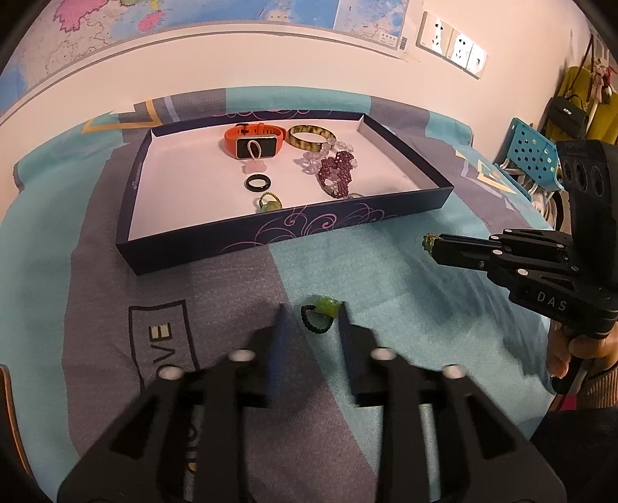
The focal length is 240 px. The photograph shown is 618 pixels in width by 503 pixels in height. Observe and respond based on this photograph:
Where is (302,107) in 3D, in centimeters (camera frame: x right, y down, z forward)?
(-1.5, -22.7, 33.2)

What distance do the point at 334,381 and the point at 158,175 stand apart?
0.758 ft

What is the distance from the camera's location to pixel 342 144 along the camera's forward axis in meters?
0.255

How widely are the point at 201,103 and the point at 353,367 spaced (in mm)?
360

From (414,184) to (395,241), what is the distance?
11.0 centimetres

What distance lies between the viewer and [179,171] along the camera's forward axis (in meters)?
0.198

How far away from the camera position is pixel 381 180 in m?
0.244

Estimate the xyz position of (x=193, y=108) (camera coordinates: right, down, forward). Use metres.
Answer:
(-0.170, -0.204, 0.268)

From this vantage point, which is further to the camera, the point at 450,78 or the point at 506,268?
the point at 450,78

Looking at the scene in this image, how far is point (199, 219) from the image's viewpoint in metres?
0.166

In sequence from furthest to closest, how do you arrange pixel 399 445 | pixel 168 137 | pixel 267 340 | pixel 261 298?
pixel 168 137 > pixel 261 298 > pixel 267 340 > pixel 399 445

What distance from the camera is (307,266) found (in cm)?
16.0

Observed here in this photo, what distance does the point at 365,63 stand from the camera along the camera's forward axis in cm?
31.6

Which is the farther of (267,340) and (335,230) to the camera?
(335,230)

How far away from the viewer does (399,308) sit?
0.491 feet

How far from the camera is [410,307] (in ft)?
0.498

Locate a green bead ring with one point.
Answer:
(323, 313)

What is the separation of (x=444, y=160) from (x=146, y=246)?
0.415 metres
